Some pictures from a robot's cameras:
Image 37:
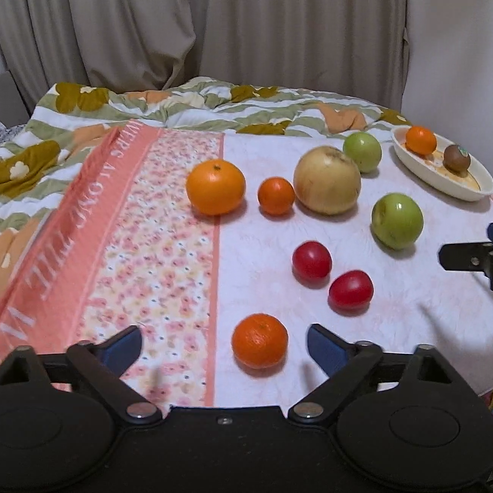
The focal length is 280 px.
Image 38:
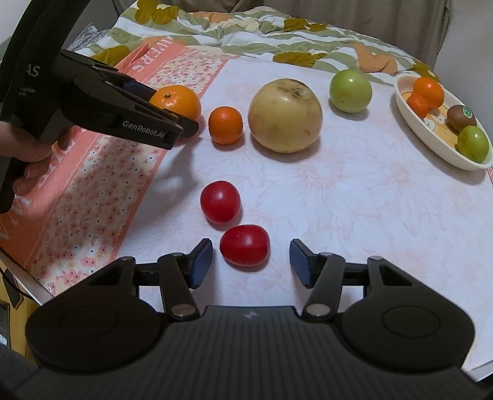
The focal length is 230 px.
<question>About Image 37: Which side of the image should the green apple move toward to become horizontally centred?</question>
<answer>left</answer>
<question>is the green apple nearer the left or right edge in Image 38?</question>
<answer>right</answer>
